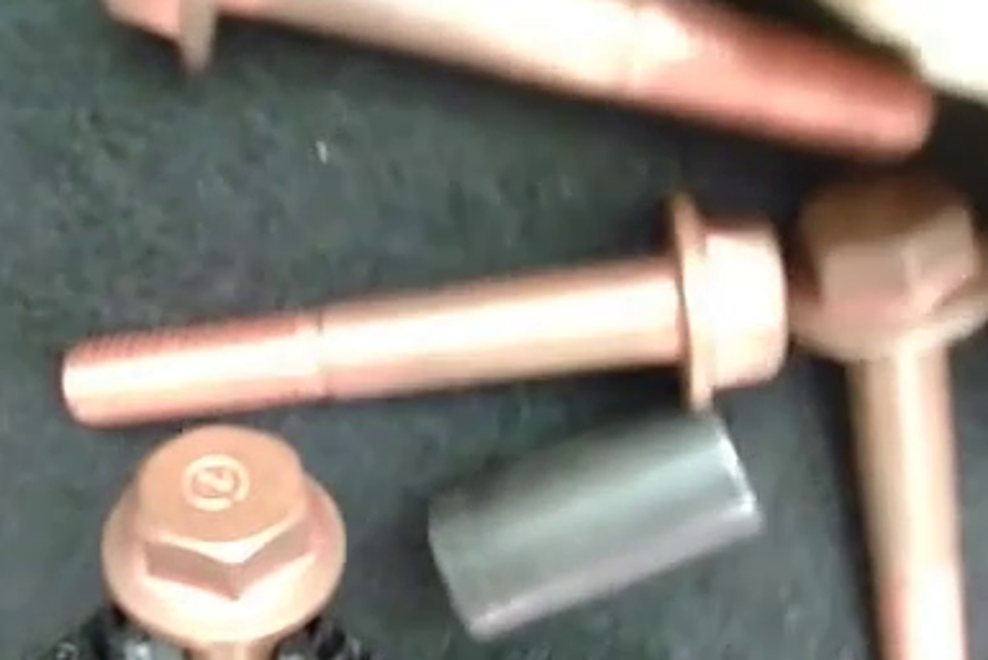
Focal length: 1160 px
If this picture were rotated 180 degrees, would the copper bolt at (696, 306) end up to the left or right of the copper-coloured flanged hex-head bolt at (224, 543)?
Left
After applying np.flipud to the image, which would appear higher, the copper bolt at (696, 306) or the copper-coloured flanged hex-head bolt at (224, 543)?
The copper-coloured flanged hex-head bolt
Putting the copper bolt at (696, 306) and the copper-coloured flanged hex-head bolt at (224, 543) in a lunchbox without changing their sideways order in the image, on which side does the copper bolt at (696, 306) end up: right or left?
Right
